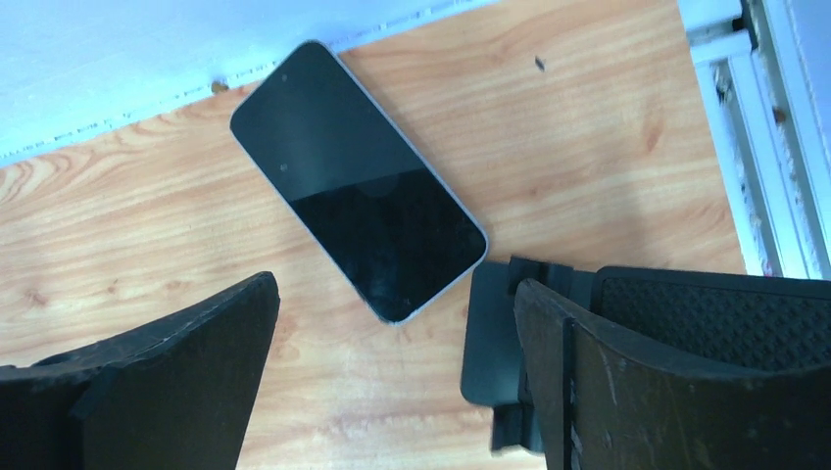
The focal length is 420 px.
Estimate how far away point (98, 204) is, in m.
0.257
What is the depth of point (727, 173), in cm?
20.4
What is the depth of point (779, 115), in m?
0.203
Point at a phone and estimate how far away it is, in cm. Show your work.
Pixel: (393, 227)
Opposite edges: (270, 76), (444, 290)
Apparent size = √((444 - 270)² + (290 - 76)²) = 276 px
Real size ≈ 14.8 cm
Distance from the camera = focal length × real size / apparent size = 420 × 14.8 / 276 = 22.5 cm
